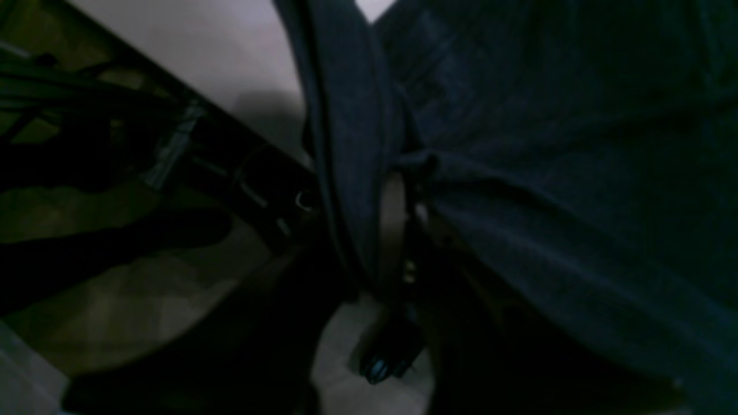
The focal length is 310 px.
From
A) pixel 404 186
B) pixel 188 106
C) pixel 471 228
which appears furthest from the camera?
pixel 188 106

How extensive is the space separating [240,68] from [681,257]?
248 millimetres

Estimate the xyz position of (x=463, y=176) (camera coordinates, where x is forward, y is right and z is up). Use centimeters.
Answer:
(14.2, 4.0, 1.5)

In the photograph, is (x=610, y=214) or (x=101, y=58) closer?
(x=610, y=214)

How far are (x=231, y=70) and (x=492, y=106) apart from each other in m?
0.128

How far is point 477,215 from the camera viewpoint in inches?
5.74

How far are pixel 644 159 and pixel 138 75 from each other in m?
1.100

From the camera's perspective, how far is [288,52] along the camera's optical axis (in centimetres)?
15.3

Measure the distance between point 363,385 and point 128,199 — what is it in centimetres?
91.3

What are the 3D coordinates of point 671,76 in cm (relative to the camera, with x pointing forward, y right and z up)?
(15.1, 14.5, 6.6)

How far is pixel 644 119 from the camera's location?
15.3 cm

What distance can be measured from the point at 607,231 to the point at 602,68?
3.17 inches

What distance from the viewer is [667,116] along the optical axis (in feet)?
0.503

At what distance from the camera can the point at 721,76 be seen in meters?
0.149

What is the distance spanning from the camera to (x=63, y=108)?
51.8cm

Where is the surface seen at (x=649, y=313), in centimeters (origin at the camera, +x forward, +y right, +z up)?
(15.9, 14.1, -5.3)

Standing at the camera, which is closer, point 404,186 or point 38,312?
point 404,186

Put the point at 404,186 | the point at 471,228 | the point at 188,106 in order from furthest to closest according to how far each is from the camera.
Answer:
the point at 188,106
the point at 471,228
the point at 404,186

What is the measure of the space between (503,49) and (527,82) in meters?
0.019

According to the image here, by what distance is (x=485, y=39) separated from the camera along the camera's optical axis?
0.145 meters

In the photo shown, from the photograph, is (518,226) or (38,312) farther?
(38,312)

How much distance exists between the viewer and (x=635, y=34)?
14.8 cm

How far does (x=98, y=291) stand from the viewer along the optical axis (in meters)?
0.944
